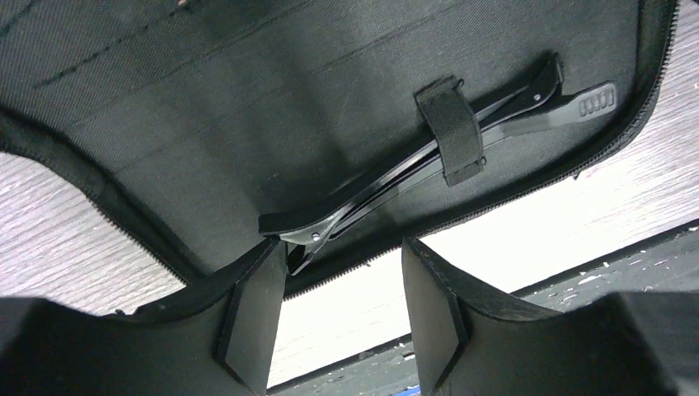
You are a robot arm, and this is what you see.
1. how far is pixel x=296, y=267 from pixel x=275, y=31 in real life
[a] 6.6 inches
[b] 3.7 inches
b
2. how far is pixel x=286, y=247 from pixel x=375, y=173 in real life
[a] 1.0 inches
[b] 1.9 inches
b
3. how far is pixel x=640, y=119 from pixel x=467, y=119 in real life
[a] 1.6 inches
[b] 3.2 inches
b
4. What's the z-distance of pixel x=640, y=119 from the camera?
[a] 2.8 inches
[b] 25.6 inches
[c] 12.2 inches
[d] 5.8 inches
d
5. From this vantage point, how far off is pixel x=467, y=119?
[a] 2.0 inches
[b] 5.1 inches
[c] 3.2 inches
b
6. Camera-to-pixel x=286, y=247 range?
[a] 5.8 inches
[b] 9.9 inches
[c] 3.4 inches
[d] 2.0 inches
a
